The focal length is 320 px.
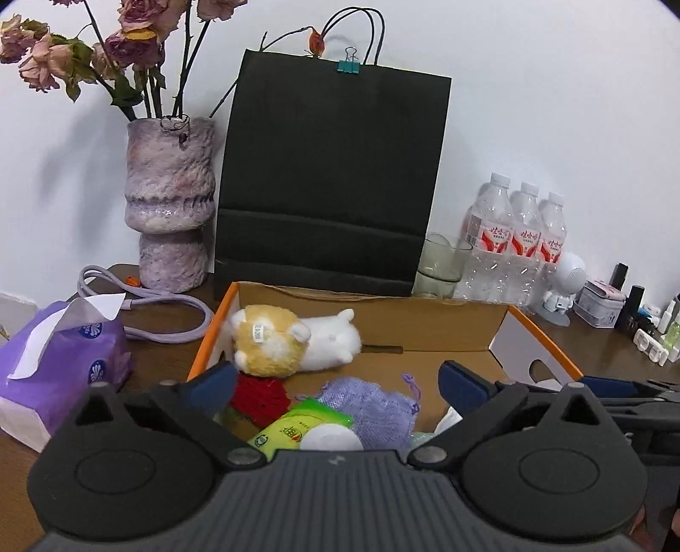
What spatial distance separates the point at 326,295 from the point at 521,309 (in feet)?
1.309

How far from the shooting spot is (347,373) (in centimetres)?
31.4

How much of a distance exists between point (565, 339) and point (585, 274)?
0.133 meters

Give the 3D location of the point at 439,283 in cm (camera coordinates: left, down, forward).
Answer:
(-15.0, -0.4, 45.7)

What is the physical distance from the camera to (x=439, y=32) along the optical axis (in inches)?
13.92

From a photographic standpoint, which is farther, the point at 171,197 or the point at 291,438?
the point at 171,197

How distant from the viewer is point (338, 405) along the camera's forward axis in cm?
25.0

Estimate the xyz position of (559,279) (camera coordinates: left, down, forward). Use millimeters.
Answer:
(-401, -12, 477)

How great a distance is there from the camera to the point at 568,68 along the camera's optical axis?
0.360 m

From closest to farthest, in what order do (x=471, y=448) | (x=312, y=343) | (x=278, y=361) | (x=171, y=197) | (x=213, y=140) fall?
(x=471, y=448) < (x=278, y=361) < (x=312, y=343) < (x=171, y=197) < (x=213, y=140)

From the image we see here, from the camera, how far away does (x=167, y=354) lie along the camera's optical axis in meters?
0.292

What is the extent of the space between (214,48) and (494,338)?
57.4 centimetres

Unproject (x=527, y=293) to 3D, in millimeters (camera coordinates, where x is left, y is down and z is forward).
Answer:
(-337, 14, 498)

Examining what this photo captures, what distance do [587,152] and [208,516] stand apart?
2.282 ft

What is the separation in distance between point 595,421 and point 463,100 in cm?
48.6

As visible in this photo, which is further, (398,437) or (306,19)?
(306,19)

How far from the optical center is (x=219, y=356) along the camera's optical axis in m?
0.233

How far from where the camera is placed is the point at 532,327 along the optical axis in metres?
0.309

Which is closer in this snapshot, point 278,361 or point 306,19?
point 278,361

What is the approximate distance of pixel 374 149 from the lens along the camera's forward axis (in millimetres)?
338

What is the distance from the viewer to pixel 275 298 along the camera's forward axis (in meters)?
0.317

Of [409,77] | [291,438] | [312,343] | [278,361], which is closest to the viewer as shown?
[291,438]

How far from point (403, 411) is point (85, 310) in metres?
0.256
